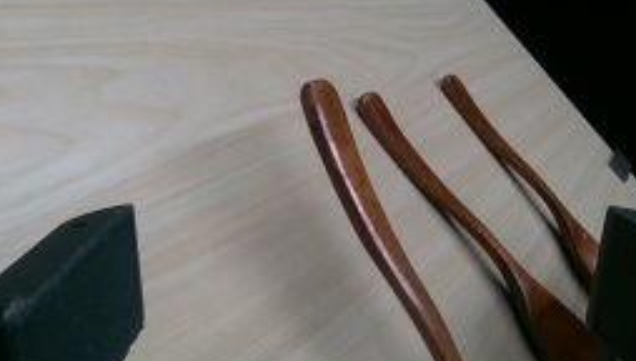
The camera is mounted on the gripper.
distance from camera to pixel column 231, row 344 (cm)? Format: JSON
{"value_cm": 15.2}
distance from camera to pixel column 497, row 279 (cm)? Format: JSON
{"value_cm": 25.1}
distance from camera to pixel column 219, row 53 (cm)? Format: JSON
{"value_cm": 22.7}
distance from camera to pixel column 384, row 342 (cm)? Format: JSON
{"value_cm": 18.7}
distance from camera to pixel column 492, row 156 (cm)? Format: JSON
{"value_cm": 32.6}
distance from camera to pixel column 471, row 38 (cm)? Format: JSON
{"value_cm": 42.8}
